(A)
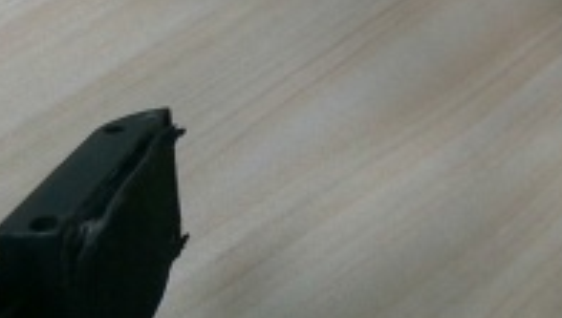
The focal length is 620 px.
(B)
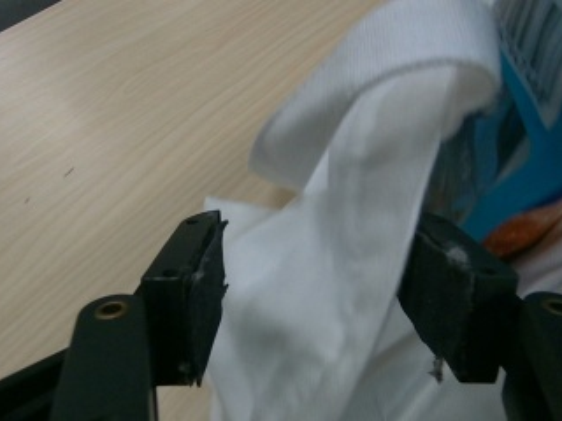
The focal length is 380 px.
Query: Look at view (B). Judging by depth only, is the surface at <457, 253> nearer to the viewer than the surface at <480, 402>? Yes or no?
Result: yes
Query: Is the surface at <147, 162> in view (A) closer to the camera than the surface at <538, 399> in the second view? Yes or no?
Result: no
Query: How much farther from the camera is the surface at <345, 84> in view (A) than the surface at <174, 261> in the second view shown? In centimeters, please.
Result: 7.3 centimetres
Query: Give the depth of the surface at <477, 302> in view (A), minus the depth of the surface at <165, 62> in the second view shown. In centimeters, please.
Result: -19.7 centimetres
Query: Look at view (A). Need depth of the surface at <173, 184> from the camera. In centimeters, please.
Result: approx. 9.9 centimetres
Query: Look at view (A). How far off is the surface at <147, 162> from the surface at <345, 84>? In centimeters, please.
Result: approx. 7.4 centimetres
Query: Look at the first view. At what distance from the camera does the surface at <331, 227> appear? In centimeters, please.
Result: approx. 13.9 centimetres
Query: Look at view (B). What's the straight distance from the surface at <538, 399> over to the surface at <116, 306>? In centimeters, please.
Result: approx. 7.3 centimetres
